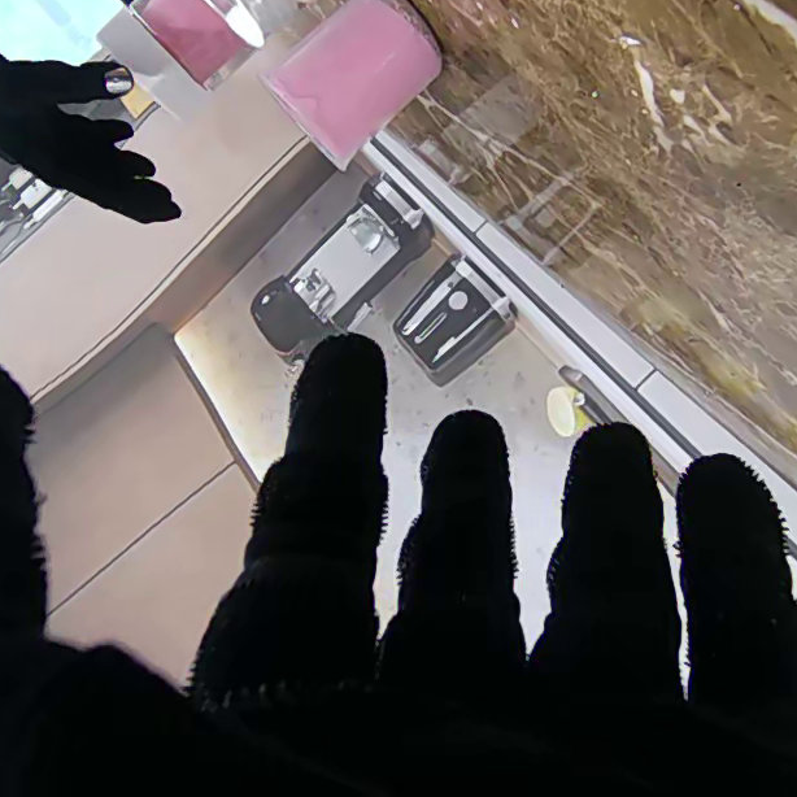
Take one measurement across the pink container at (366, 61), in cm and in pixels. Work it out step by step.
Actual size ≈ 5.7 cm
Edge pixels: (319, 26), (398, 112)
Size in pixels = sqrt((398 - 319)^2 + (112 - 26)^2) = 117 px
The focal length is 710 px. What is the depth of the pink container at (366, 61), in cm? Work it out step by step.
Distance from the camera = focal length * actual size / size in pixels = 710 * 5.7 / 117 = 34.6 cm
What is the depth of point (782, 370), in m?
0.32
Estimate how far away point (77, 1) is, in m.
2.63
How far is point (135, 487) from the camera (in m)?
0.80
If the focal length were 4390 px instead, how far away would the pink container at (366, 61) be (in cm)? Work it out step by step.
Distance from the camera = focal length * actual size / size in pixels = 4390 * 5.7 / 117 = 213.9 cm
